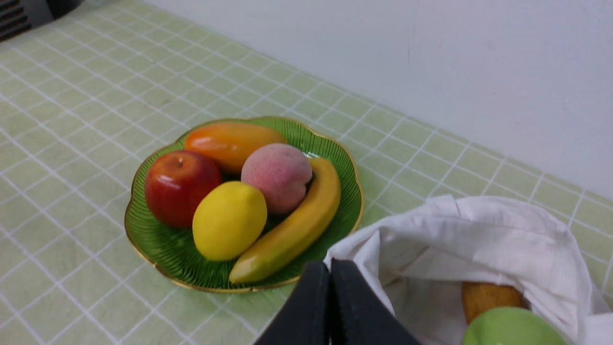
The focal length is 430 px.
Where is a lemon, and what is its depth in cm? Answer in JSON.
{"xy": [231, 214], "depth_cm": 39.8}
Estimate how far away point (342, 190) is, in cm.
49.5
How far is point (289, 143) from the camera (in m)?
0.555
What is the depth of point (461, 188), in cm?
53.9
